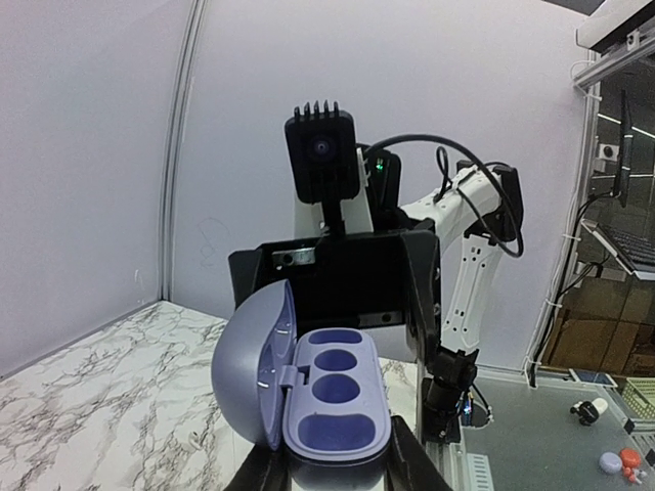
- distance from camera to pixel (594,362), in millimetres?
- 2254 mm
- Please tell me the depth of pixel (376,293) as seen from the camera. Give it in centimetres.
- 20.5 cm
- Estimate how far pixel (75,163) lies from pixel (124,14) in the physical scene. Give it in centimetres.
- 35.5 cm
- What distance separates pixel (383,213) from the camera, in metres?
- 0.282 m
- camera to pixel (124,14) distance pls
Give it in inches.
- 21.6 in
